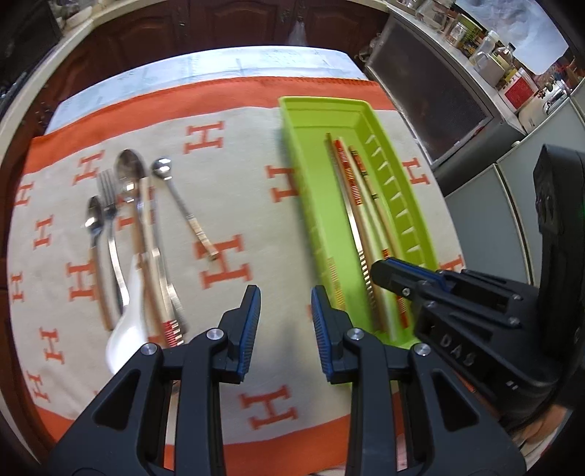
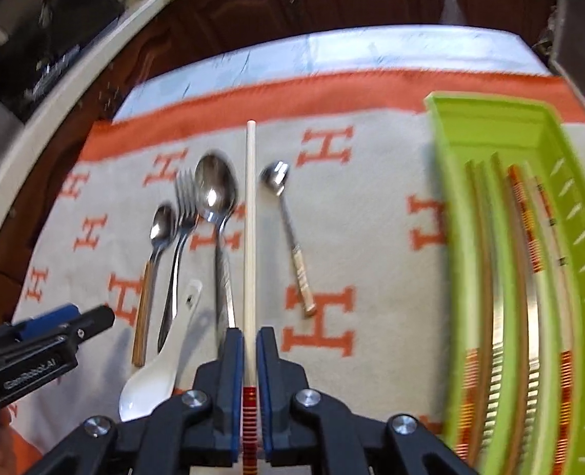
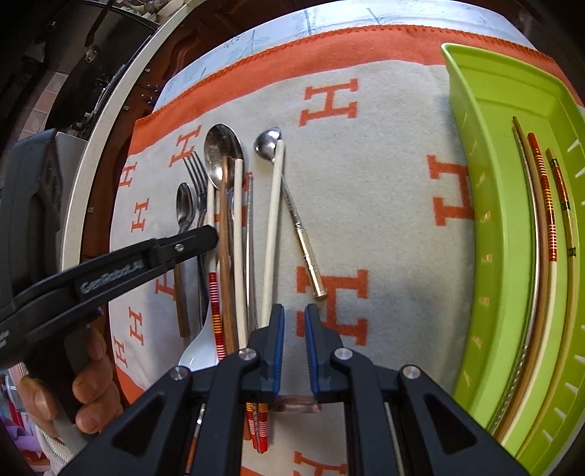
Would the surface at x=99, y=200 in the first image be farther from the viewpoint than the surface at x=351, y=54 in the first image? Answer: No
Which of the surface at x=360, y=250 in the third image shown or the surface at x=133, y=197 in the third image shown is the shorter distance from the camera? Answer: The surface at x=360, y=250 in the third image shown
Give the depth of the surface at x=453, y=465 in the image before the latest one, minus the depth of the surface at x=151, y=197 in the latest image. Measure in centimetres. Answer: -17.9 centimetres
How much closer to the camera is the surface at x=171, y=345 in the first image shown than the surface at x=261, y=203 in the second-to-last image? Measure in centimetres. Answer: 8.5 centimetres
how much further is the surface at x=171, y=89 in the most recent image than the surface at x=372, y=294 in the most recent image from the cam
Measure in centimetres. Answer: Around 16.9 centimetres
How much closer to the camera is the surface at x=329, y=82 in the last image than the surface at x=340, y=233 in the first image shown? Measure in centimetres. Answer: 7.7 centimetres
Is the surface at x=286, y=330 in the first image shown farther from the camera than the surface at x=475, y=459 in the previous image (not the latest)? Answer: Yes
